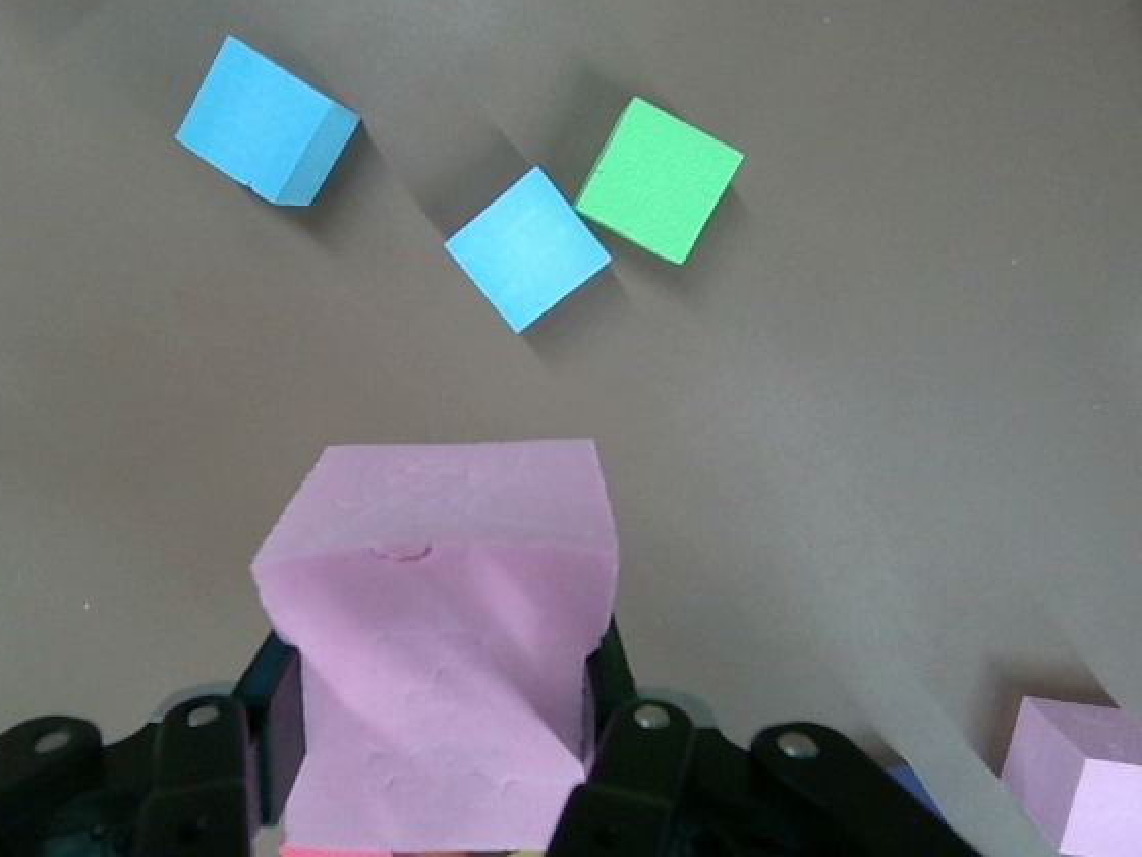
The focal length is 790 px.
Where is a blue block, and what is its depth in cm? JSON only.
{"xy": [261, 125], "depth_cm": 39.2}
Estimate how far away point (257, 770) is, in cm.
11.7
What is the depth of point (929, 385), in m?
0.455
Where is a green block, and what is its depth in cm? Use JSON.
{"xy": [660, 176], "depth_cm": 38.2}
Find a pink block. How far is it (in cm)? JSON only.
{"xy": [1071, 770], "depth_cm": 44.6}
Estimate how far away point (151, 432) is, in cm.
49.4
